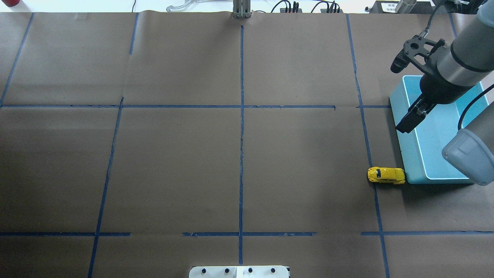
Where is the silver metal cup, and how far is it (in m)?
(403, 6), 1.076 m
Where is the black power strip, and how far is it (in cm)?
(295, 9), 112.3 cm
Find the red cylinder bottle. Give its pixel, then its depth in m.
(9, 3), 1.162 m
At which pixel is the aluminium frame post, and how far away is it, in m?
(241, 9), 0.992 m
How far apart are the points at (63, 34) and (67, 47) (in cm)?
6.1
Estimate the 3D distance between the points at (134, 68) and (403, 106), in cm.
88.8
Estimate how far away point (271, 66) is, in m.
0.954
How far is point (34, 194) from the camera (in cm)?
79.0
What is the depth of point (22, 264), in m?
0.717
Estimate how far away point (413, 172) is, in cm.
77.8
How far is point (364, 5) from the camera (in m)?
1.189
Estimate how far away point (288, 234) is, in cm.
75.9
